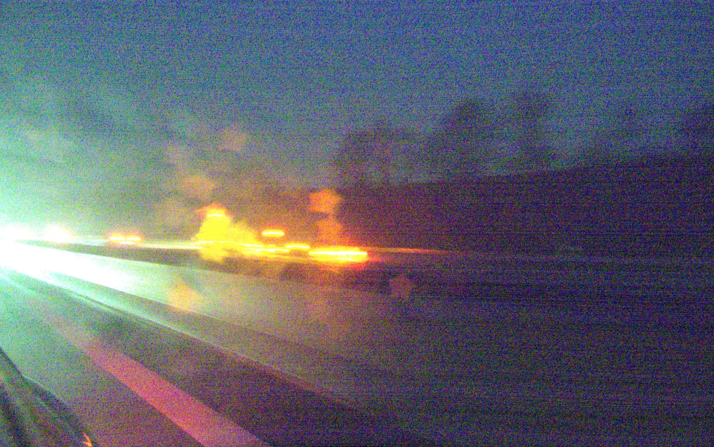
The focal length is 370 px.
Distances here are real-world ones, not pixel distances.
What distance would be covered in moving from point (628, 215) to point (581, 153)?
10388 mm

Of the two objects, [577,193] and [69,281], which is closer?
[69,281]

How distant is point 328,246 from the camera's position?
2643 cm

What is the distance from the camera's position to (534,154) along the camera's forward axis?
32527 mm

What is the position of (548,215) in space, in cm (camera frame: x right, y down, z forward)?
(1562, -50, 2937)

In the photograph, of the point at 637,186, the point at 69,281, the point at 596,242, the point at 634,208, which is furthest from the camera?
the point at 637,186

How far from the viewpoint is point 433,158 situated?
3609cm

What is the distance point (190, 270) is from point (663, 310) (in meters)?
9.23

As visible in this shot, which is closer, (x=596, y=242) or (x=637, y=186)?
(x=596, y=242)

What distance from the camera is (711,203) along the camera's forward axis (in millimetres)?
23445

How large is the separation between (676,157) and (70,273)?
35833 mm

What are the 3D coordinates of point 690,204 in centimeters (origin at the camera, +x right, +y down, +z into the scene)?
(2247, -116, 2459)

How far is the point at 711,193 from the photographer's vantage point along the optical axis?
78.6 ft

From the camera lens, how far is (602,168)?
97.5ft

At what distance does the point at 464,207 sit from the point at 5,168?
1340 inches

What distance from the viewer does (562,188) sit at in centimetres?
3167

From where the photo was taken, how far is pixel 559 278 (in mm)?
4043

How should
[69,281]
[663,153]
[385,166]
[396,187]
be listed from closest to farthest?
[69,281] → [663,153] → [396,187] → [385,166]

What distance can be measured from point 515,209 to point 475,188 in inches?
248

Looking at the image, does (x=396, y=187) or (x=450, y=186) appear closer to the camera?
(x=450, y=186)

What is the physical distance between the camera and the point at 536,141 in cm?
3155

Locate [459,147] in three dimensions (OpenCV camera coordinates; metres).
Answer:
(10.44, -6.97, 35.76)

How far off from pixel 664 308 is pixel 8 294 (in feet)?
40.4
